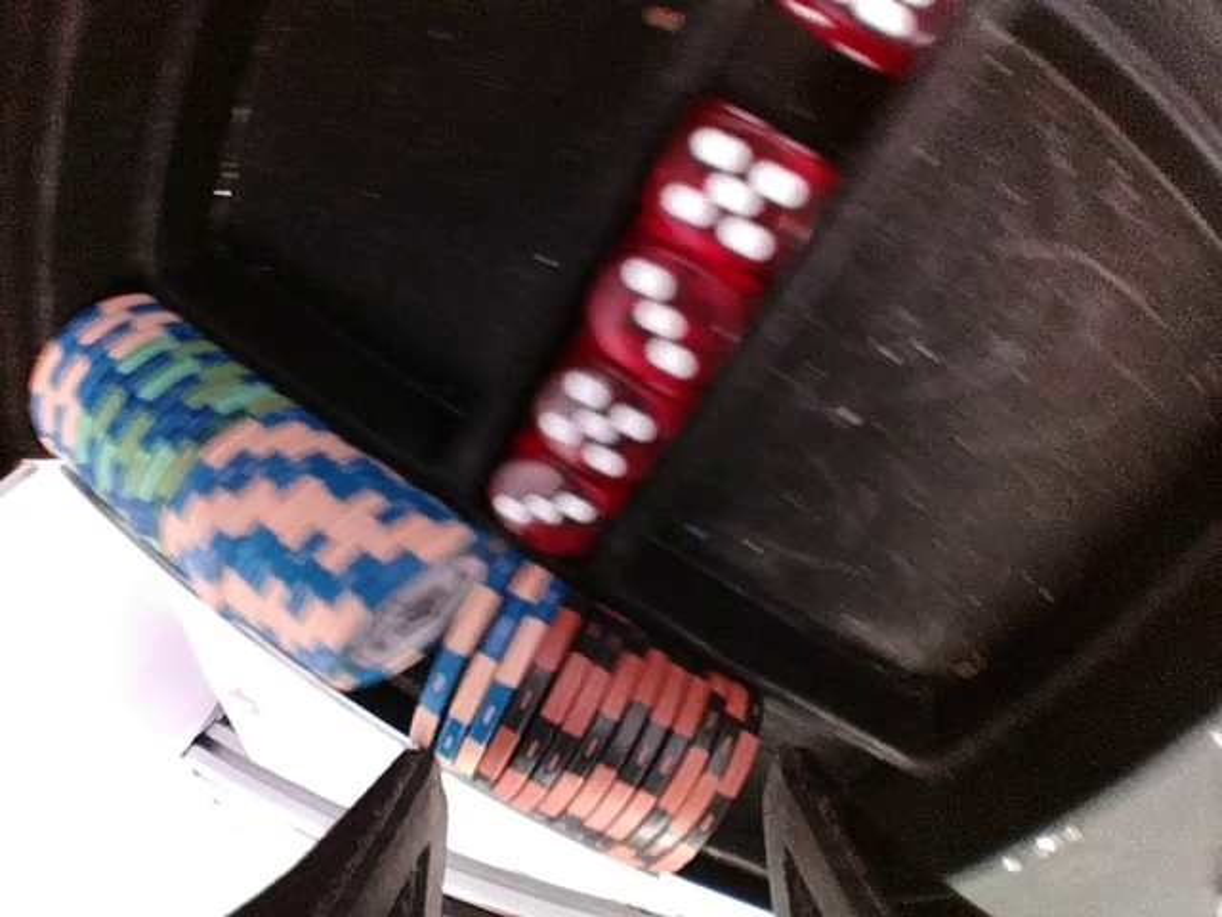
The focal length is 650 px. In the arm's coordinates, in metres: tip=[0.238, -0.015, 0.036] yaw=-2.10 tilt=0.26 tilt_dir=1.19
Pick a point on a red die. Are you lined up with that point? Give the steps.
Red die: pixel (736, 195)
Where the gripper would land: (608, 779)
Gap right in the image ≈ 0.010 m
Gap up in the image ≈ 0.084 m
Image right, in the arm's axes = (cos(yaw), sin(yaw)) = (cos(-2.10), sin(-2.10)) = (-0.505, -0.863)
Image up, in the arm's axes = (-sin(yaw), cos(yaw)) = (0.863, -0.505)
Move = gap right × image right + gap up × image up = 0.010 × (-0.505, -0.863) + 0.084 × (0.863, -0.505) = (0.067, -0.051) m
New position = tip + move = (0.238, -0.015) + (0.067, -0.051) = (0.305, -0.066) m
Length of the move = √(0.067² + (-0.051)²) = 0.084 m
Lined up (within 0.02 m)? 0.084 ≥ 0.02, so no
